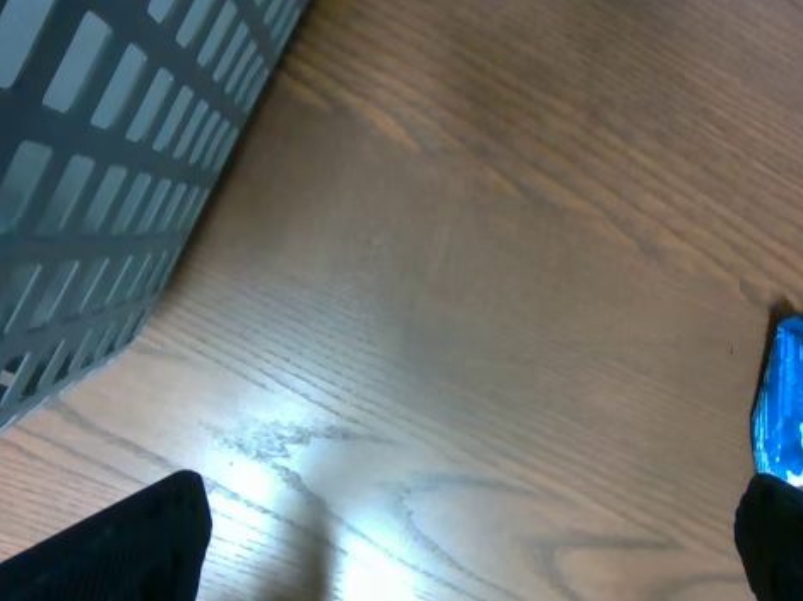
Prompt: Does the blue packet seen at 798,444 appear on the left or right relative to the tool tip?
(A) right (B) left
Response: (A) right

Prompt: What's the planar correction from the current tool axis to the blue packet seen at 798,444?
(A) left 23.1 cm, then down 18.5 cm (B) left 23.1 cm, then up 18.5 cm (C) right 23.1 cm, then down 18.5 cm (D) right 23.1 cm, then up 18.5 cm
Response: (C) right 23.1 cm, then down 18.5 cm

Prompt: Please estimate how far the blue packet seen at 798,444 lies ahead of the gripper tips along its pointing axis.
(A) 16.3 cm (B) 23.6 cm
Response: (B) 23.6 cm

